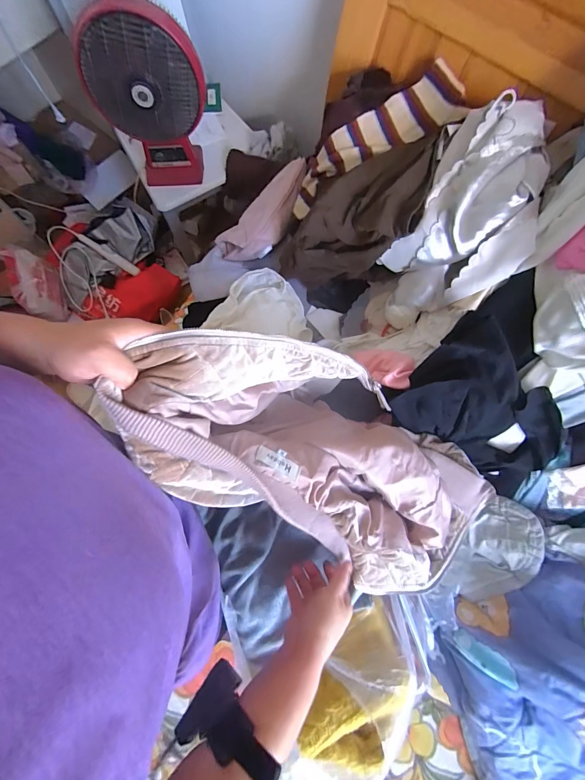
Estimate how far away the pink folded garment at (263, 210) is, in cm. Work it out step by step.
Opposite edges: (306, 166), (221, 255)
Physical span ~ 33.1 cm
Apparent span = sqrt((306 - 221)**2 + (255 - 166)**2) = 123 px
Focal length ~ 340 px
Depth = focal length * physical span / apparent span = 340 * 33.1 / 123 = 91.5 cm
